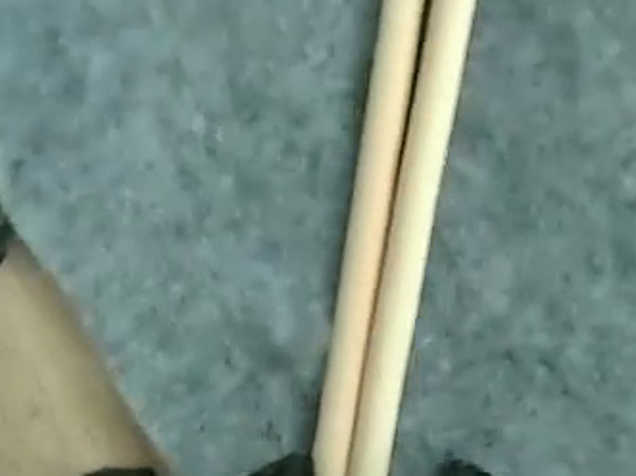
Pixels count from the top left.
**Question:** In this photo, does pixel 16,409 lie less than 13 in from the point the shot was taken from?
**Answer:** Yes

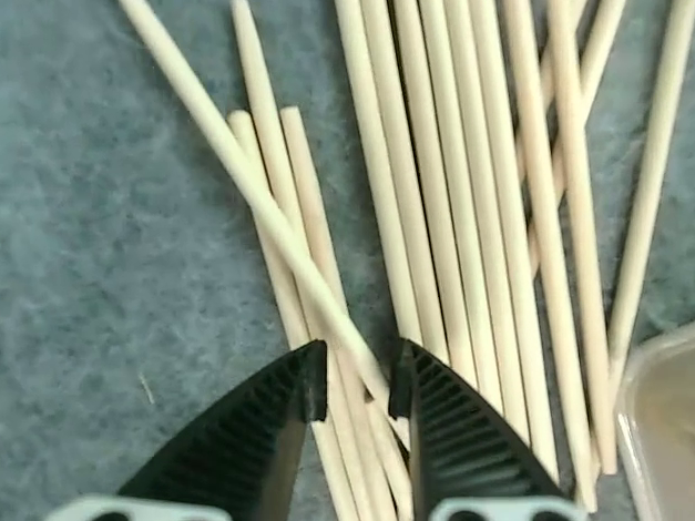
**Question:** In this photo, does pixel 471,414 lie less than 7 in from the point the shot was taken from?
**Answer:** Yes

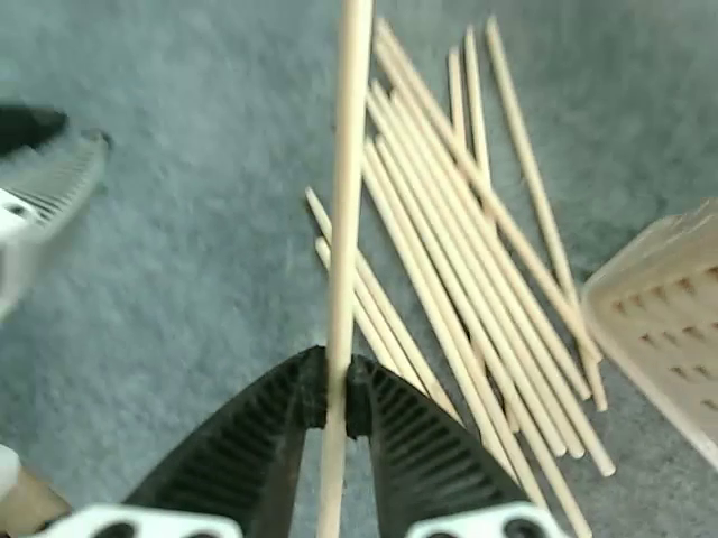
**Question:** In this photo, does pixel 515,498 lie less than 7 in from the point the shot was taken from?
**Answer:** Yes

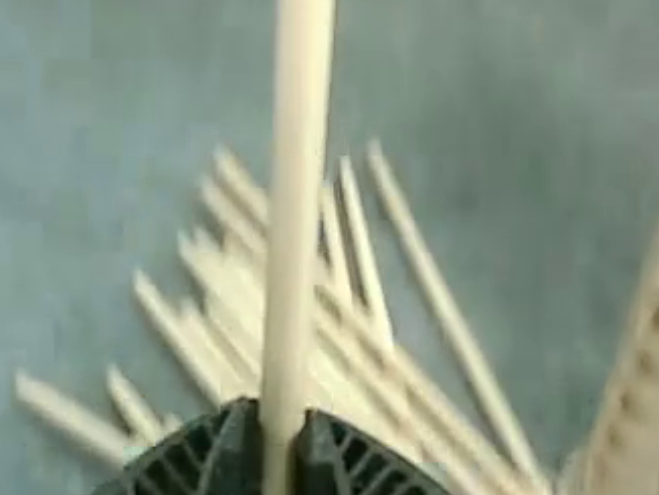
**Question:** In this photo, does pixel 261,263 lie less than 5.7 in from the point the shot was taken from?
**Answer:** No

